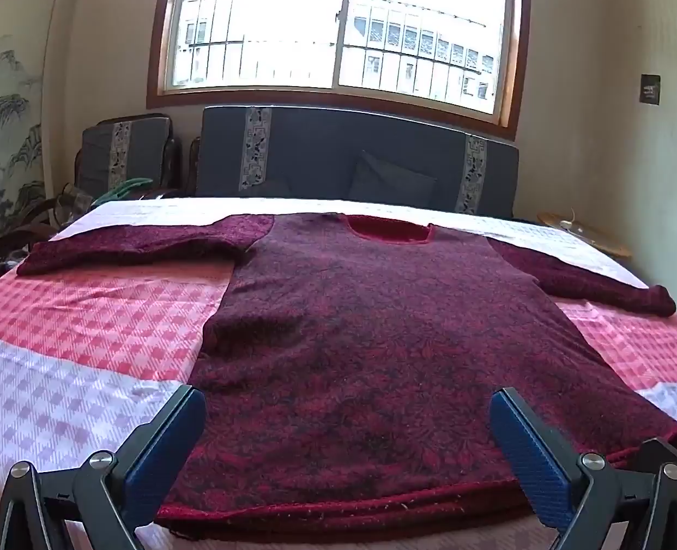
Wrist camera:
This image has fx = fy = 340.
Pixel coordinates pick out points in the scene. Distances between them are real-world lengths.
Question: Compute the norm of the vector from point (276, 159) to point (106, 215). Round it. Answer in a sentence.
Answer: The 3D distance between point (276, 159) and point (106, 215) comes to 0.9 meters.

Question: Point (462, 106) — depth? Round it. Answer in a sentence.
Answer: Relative to the camera, point (462, 106) sits at a depth of 1.7 meters.

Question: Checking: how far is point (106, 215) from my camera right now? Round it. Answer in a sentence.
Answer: The depth of point (106, 215) is 0.6 meters.

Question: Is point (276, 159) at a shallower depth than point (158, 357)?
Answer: No

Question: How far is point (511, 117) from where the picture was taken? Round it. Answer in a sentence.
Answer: The camera's distance to point (511, 117) comes out to 1.5 meters.

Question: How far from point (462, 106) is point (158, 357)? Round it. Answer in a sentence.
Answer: Taking depth into account, point (158, 357) and point (462, 106) are 2.0 meters apart.

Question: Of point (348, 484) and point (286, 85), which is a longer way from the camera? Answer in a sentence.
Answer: Measured from the camera, the farther of point (348, 484) and point (286, 85) is point (286, 85).

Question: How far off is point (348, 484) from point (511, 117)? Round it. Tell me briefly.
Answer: Straight-line distance, point (511, 117) to point (348, 484): 1.9 meters.

